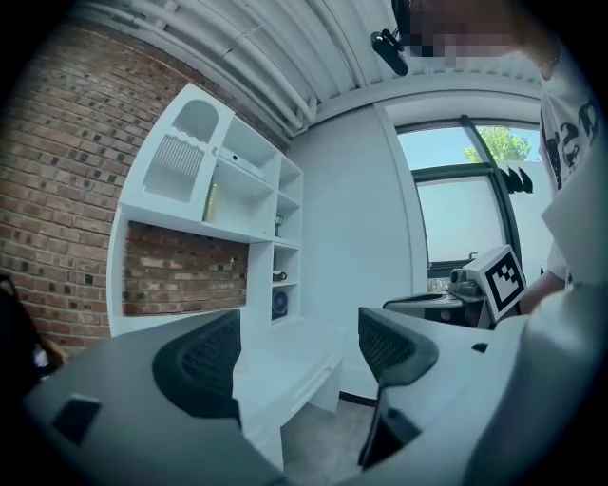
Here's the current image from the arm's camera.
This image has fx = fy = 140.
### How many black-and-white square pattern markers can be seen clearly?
One

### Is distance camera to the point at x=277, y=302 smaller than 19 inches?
no

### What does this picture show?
A fisheye view past two gripper jaws shows a white desk with shelves against a brick wall, with a window and part of a person on the right.

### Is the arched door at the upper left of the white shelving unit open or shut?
Shut

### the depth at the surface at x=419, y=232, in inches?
31.3 inches

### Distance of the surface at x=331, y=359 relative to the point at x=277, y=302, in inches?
18.9 inches

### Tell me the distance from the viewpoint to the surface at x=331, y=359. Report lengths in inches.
22.4 inches

